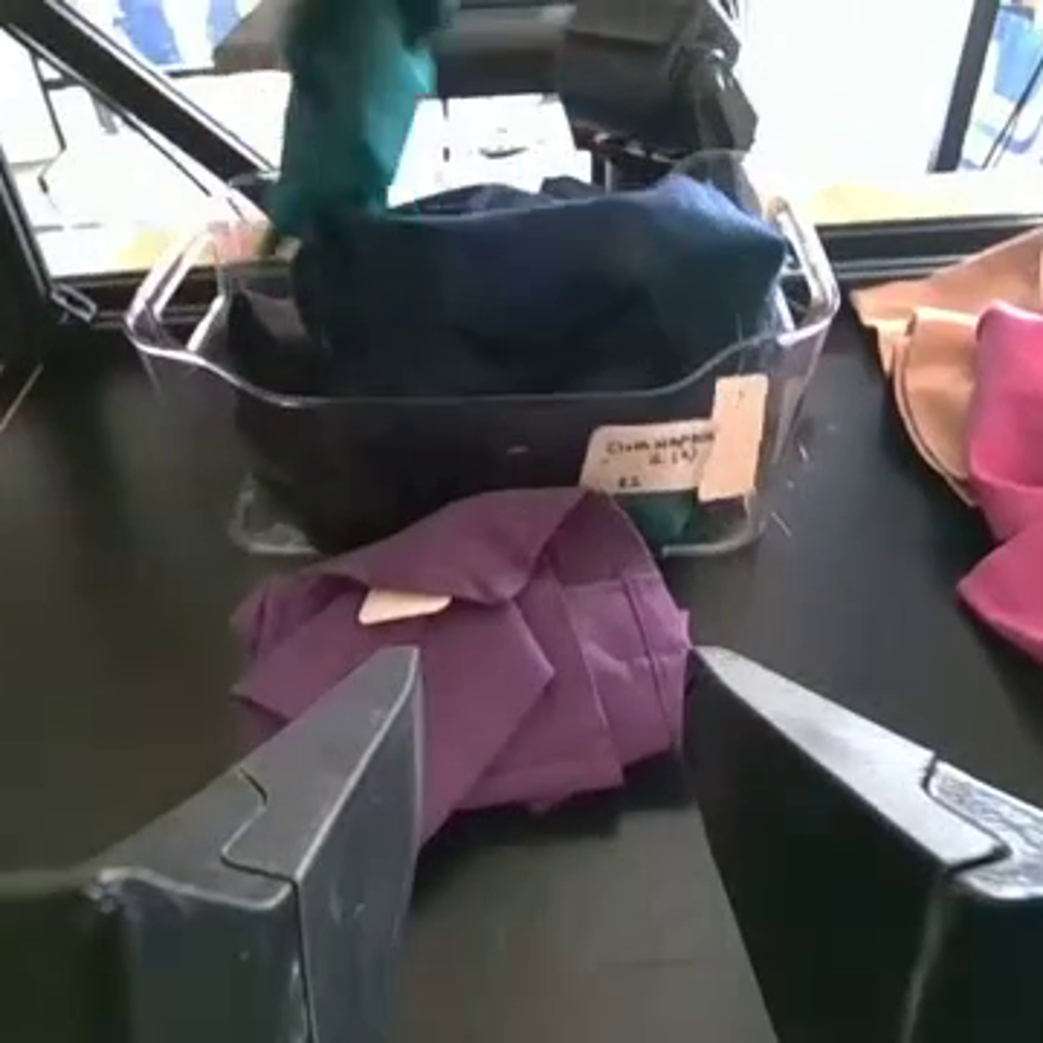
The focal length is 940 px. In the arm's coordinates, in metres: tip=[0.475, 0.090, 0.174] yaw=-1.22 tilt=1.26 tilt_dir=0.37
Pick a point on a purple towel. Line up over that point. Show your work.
Purple towel: pixel (554, 647)
Spot straight below the gripper: below the image
Error right in the image ≈ 0.004 m
Error up in the image ≈ 0.138 m
Image right, in the arm's axes = (cos(yaw), sin(yaw)) = (cos(-1.22), sin(-1.22)) = (0.344, -0.939)
Image up, in the arm's axes = (-sin(yaw), cos(yaw)) = (0.939, 0.344)
Move = error right × image right + error up × image up = 0.004 × (0.344, -0.939) + 0.138 × (0.939, 0.344) = (0.131, 0.044) m
New position = tip + move = (0.475, 0.090) + (0.131, 0.044) = (0.606, 0.134) m
Length of the move = √(0.131² + 0.044²) = 0.138 m
Lined up already (within 0.02 m)? 0.138 ≥ 0.02, so no
